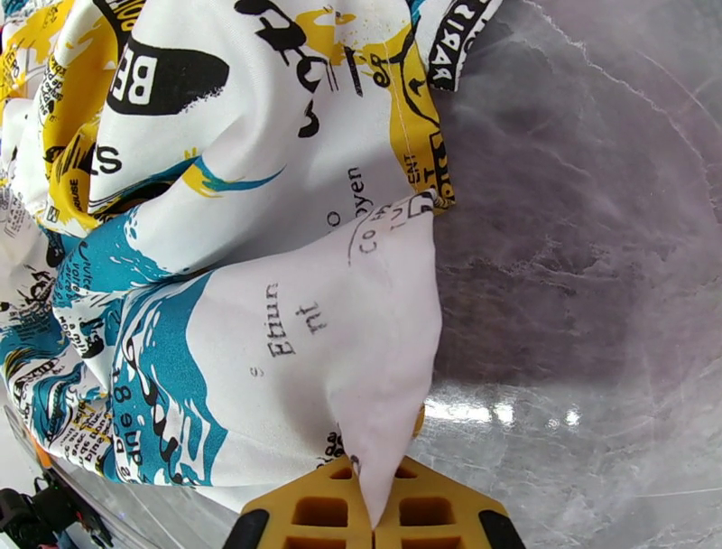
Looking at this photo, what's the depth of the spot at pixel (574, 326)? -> 10.5 cm
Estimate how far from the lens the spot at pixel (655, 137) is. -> 8.5 cm
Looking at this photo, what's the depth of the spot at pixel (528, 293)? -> 10.8 cm
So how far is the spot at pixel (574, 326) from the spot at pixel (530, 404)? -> 3.0 cm
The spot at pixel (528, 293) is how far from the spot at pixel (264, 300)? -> 7.5 cm
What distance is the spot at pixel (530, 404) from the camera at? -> 11.3 cm
